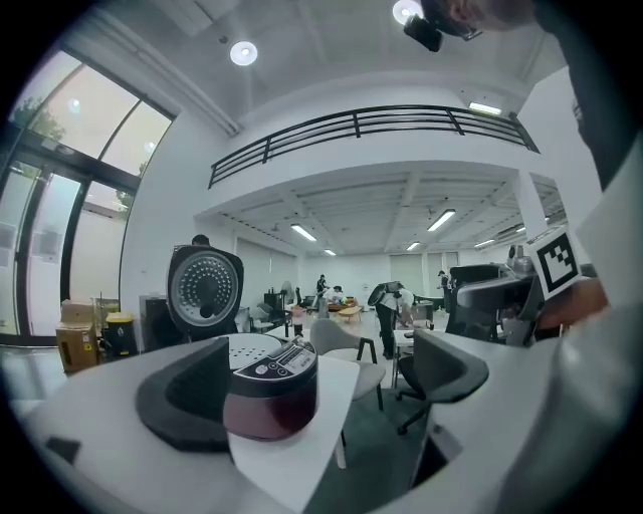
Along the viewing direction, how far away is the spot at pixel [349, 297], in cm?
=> Close to 590.1 cm.
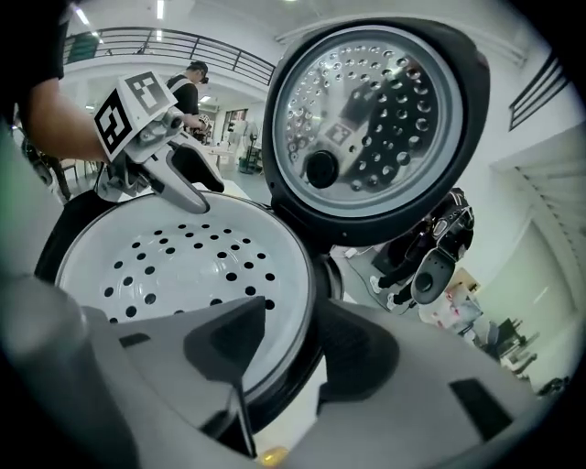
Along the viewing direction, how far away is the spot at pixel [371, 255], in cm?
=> Close to 210.4 cm.
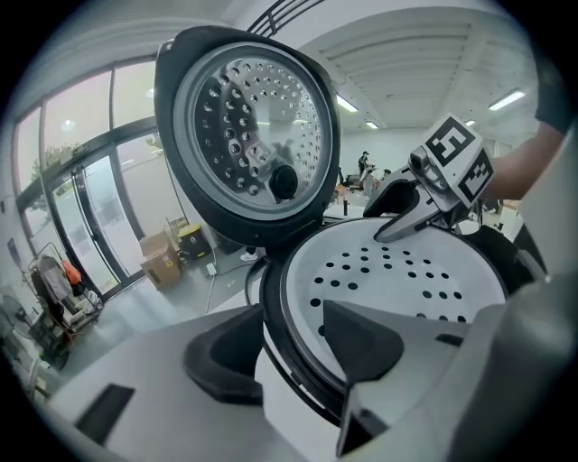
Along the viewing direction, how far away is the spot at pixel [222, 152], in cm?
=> Close to 11.0 cm.
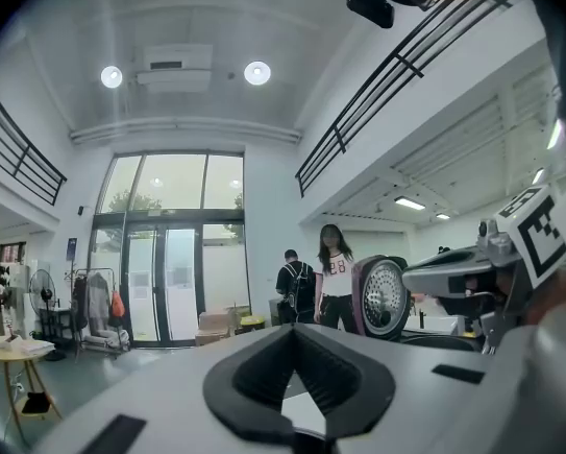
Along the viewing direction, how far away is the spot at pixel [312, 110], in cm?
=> Close to 332.0 cm.
